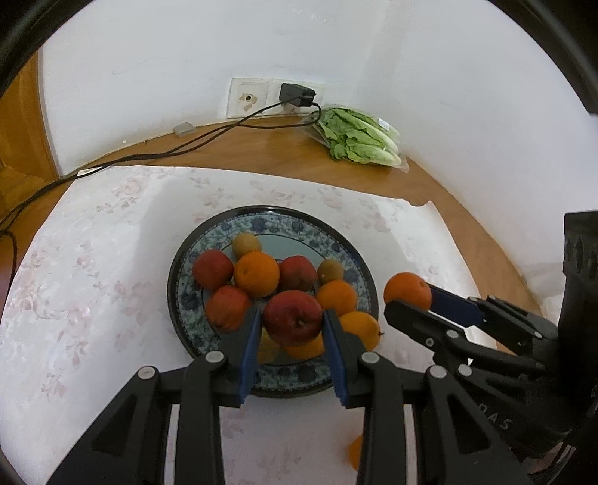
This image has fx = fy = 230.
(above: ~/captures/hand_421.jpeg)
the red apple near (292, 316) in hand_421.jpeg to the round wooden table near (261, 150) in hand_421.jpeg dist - 31.9 cm
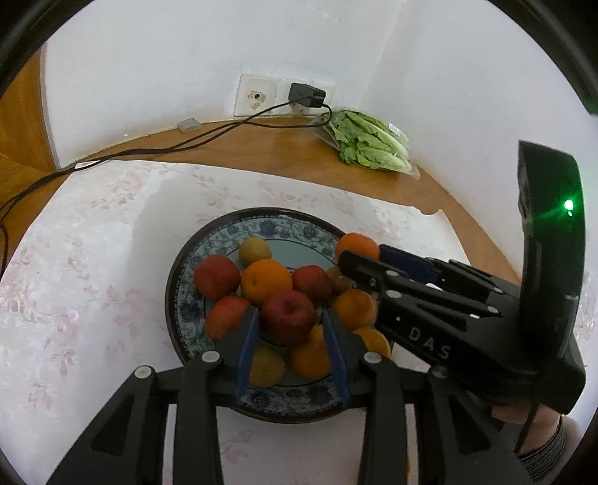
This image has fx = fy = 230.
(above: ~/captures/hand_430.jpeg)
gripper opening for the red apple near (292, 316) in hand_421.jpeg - 3.0 cm
